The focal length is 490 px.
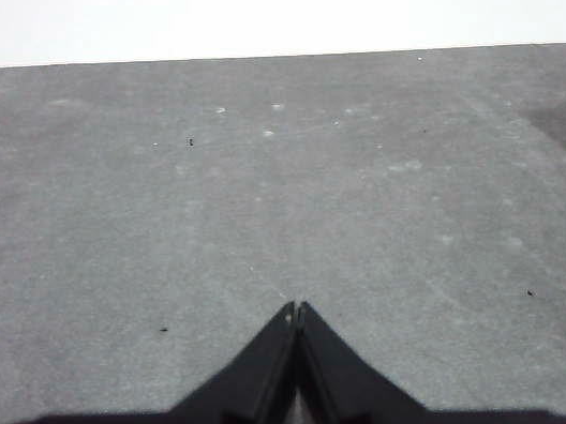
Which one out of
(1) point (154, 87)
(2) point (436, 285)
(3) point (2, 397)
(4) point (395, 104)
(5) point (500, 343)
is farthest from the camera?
(1) point (154, 87)

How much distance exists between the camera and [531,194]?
15.03 inches

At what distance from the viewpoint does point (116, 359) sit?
25.7cm

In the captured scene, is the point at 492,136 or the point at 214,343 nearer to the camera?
the point at 214,343

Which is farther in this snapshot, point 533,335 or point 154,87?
point 154,87

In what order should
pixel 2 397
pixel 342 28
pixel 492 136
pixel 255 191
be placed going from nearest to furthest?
pixel 2 397 < pixel 255 191 < pixel 492 136 < pixel 342 28

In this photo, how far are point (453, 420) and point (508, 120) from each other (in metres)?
0.506

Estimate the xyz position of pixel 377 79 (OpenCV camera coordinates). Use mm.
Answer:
(119, -165, 609)

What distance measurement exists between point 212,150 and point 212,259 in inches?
6.33

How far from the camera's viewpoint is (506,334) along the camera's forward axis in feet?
0.868

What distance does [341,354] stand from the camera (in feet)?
0.321

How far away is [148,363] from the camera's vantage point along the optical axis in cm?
25.5

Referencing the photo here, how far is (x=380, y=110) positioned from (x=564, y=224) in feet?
0.772

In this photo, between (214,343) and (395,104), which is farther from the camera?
(395,104)

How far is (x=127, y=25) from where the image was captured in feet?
2.142

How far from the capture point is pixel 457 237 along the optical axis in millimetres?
338

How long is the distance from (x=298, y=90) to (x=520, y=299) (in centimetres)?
37.7

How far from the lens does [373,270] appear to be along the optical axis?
311 mm

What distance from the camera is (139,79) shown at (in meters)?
0.621

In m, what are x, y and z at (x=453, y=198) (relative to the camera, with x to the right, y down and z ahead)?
(0.134, -0.011, 0.380)

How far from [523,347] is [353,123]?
0.298 meters

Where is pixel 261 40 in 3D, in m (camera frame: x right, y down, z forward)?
(-0.030, -0.238, 0.678)

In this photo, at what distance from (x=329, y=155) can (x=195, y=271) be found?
0.185m
